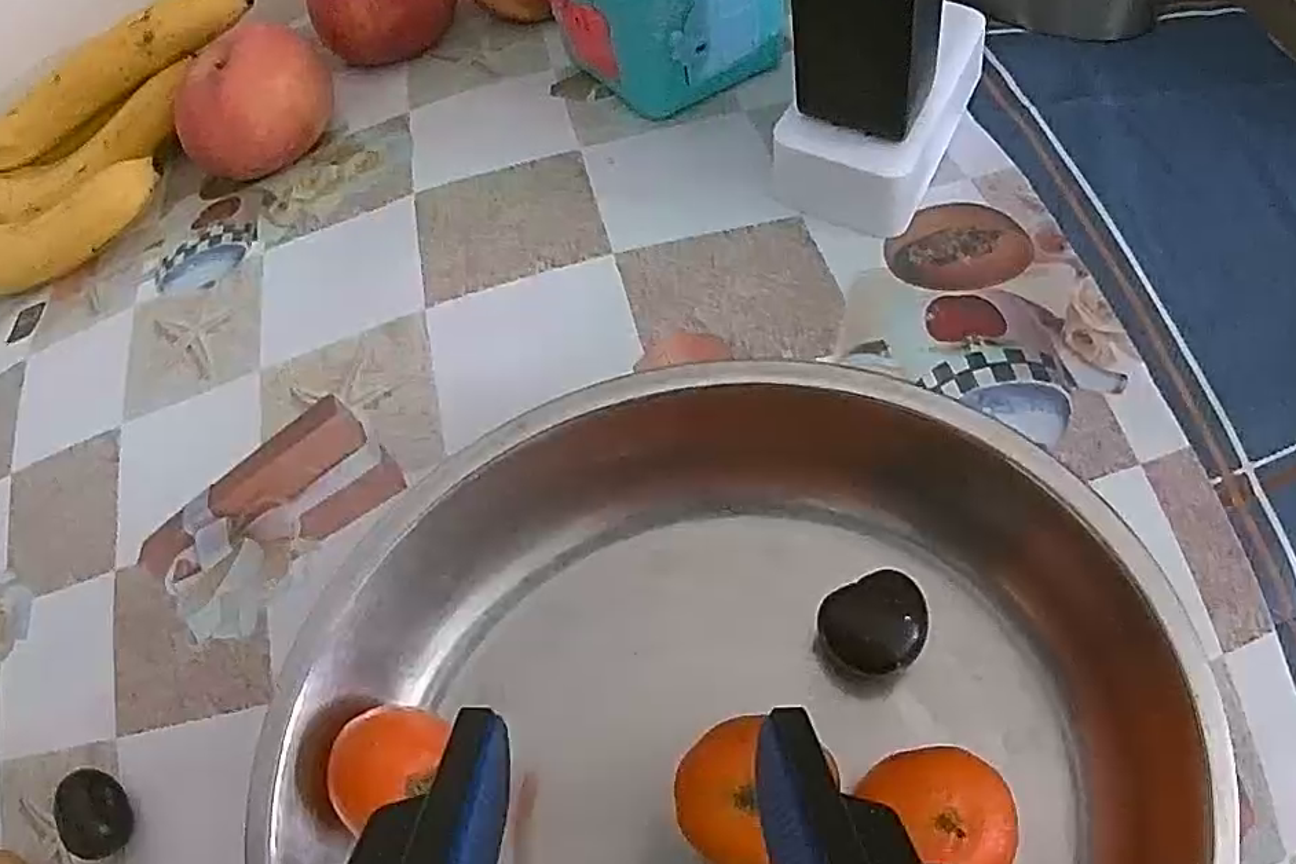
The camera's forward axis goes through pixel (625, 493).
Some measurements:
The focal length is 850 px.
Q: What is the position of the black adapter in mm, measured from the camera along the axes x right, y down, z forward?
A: 68, -139, 204
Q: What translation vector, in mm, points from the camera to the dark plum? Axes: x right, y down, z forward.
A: 58, 25, 193
